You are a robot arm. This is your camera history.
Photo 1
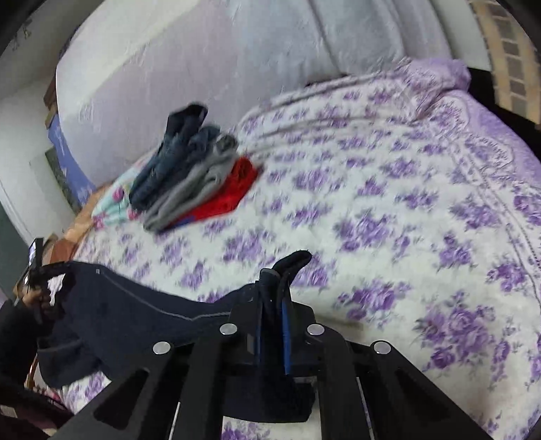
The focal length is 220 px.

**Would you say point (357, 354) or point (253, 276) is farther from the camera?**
Point (253, 276)

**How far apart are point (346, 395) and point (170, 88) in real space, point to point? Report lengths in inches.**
About 37.9 in

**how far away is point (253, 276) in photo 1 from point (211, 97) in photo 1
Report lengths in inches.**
About 28.8 in

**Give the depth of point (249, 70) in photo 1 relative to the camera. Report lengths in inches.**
About 23.6 in

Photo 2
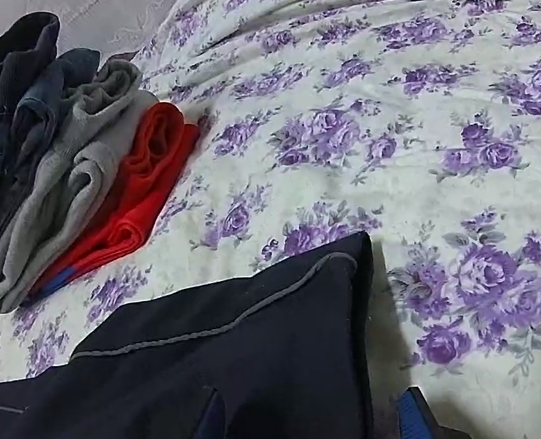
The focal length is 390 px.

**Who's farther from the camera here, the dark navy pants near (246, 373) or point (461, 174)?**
Point (461, 174)

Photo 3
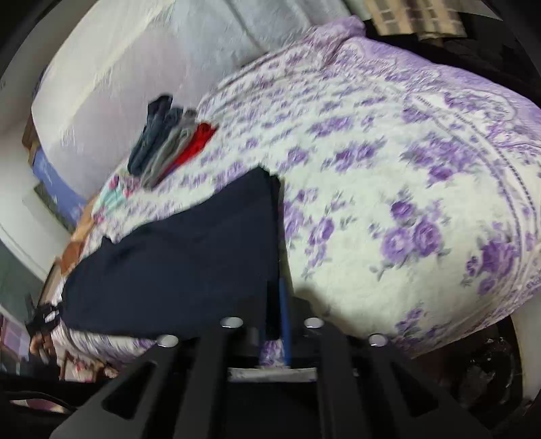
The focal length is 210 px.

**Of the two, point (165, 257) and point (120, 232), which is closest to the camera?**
Point (165, 257)

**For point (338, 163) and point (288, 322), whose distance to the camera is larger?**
Point (338, 163)

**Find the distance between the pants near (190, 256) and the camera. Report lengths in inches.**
About 8.0 in

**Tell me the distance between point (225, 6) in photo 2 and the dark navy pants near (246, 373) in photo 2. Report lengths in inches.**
About 19.9 in

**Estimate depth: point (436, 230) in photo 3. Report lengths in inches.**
About 3.9 in

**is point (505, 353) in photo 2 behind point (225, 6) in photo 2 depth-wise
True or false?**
False

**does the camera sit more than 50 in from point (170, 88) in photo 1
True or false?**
False

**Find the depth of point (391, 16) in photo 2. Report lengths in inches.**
About 13.3 in

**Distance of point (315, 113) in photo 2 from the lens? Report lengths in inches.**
About 10.8 in

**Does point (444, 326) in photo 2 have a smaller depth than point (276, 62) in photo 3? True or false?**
True

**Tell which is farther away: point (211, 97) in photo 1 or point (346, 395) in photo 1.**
Point (211, 97) in photo 1

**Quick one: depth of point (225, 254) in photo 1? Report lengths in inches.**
About 11.1 in

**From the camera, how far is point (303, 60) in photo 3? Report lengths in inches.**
About 21.6 in

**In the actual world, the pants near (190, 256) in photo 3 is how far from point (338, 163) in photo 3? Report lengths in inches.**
About 6.8 in

